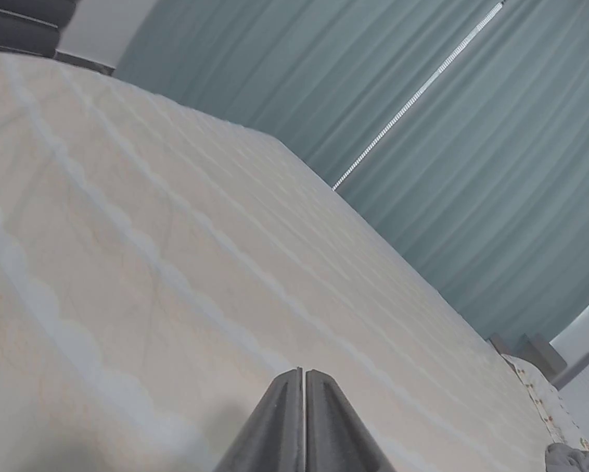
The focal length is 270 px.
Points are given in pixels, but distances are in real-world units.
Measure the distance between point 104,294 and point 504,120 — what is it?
160.8 centimetres

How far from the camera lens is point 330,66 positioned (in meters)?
1.200

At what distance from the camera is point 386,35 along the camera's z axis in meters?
1.098

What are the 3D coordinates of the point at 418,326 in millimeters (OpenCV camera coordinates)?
(224, 165, 447)

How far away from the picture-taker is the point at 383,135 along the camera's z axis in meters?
1.223

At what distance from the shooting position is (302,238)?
1.252ft

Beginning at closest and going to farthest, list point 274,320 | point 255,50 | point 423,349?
point 274,320 → point 423,349 → point 255,50

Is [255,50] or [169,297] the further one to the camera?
[255,50]

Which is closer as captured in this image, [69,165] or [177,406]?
[177,406]

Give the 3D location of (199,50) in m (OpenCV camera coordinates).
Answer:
(-0.554, -1.067, 1.326)

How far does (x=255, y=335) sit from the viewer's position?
17.4 cm

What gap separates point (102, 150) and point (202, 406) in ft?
0.723

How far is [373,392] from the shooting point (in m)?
0.209

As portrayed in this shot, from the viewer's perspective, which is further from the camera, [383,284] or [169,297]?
[383,284]

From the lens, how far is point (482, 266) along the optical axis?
1.270 metres

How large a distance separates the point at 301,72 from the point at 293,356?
1.395 metres

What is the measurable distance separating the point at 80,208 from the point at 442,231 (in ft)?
4.719

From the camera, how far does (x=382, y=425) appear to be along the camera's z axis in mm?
180

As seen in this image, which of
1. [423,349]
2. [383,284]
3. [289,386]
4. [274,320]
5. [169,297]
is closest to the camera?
[289,386]

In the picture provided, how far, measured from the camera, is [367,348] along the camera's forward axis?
263 mm

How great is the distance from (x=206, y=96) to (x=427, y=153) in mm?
1220

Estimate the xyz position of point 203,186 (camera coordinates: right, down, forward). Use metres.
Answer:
(-0.102, -0.055, 0.292)

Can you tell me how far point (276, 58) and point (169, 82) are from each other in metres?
0.683
